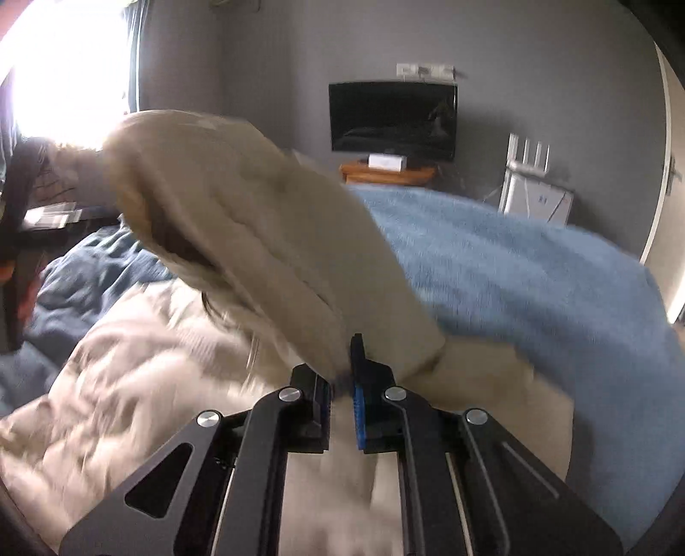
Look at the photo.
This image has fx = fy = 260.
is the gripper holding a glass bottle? no, it's holding cream-colored fabric.
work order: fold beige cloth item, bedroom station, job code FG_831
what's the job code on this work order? FG_831
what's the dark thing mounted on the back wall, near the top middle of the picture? a flat-screen tv
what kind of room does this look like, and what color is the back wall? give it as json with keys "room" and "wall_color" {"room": "bedroom", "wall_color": "gray"}
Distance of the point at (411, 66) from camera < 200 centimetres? Yep
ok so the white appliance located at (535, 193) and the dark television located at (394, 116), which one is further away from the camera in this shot The dark television
